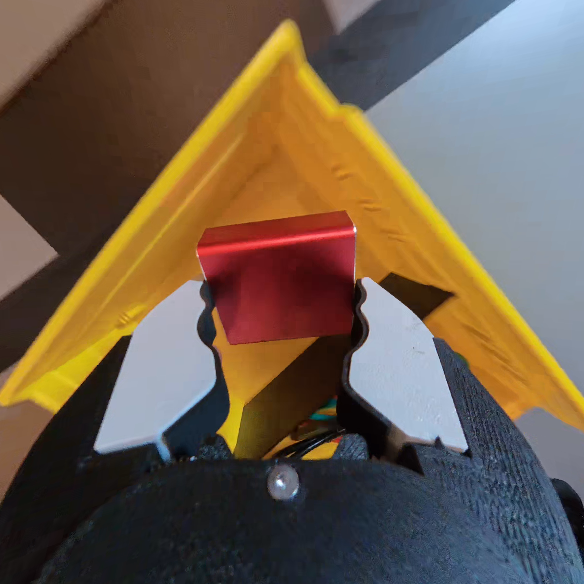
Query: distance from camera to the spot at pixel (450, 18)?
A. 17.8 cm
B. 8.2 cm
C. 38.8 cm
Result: A. 17.8 cm
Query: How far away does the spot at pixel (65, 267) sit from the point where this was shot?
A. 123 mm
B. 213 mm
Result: B. 213 mm
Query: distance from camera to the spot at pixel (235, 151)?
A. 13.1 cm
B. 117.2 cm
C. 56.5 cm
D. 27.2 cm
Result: A. 13.1 cm
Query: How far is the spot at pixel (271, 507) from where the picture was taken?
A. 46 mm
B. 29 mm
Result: A. 46 mm
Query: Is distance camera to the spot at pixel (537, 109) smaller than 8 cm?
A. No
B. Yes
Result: A. No
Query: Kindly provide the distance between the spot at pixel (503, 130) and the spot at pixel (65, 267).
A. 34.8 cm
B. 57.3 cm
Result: A. 34.8 cm
